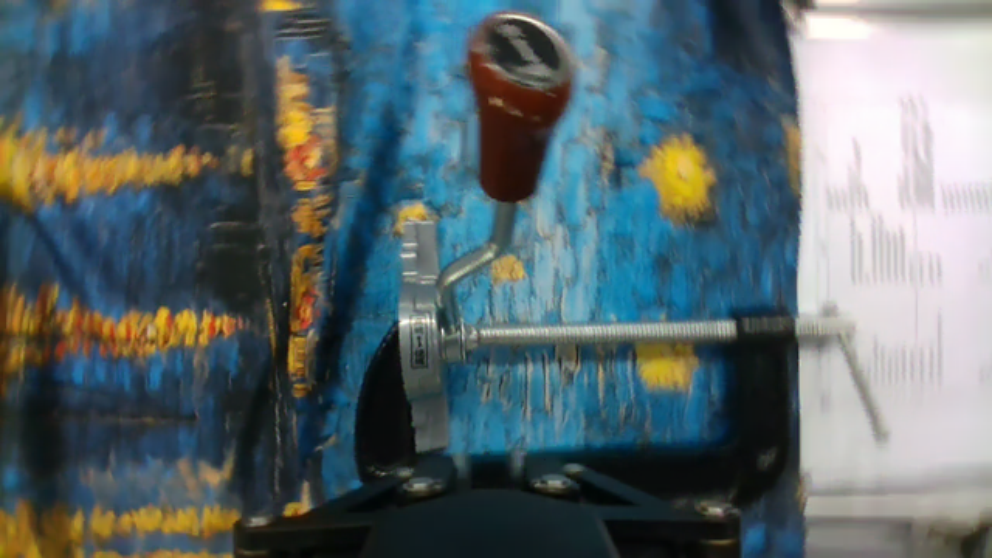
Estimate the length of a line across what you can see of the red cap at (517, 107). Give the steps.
Real size: about 3.5 cm
Endpoints: (478, 107), (566, 107)
Size in the image = 566 - 478 = 88 px
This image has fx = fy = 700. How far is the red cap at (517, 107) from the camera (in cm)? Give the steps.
Distance = focal length * real size / size in the image = 700 * 3.5 / 88 = 27.8 cm
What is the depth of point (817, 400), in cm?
50.6
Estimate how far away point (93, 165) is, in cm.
46.7
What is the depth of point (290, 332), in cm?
46.6
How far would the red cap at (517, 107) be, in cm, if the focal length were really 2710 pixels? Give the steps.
Distance = focal length * real size / size in the image = 2710 * 3.5 / 88 = 107.8 cm
